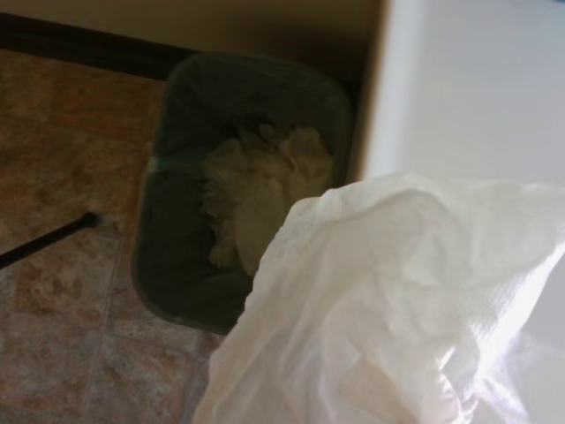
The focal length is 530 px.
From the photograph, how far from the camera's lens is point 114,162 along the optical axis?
112.4 cm

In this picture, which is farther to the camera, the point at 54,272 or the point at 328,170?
the point at 54,272

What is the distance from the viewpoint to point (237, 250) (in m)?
0.922

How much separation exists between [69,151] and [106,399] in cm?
52.9

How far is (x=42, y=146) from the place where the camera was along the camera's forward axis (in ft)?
3.744

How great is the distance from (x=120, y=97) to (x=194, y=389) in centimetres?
63.2

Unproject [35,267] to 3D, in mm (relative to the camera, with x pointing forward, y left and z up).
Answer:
(1135, 541, -110)

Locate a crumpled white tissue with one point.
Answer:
(397, 310)

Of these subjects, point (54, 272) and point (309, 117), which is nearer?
point (309, 117)

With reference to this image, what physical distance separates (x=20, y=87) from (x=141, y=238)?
2.134 feet

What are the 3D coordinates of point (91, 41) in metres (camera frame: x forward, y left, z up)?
(1.106, 0.412, 0.361)

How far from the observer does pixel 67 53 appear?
113.8 cm

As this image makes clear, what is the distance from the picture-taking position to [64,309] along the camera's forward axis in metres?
1.126

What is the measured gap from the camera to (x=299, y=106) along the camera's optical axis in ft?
2.591

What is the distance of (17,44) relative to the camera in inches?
45.29

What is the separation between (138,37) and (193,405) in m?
0.750

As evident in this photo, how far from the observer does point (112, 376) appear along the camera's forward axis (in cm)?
111.6

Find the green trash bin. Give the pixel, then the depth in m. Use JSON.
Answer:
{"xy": [190, 185], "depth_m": 0.839}
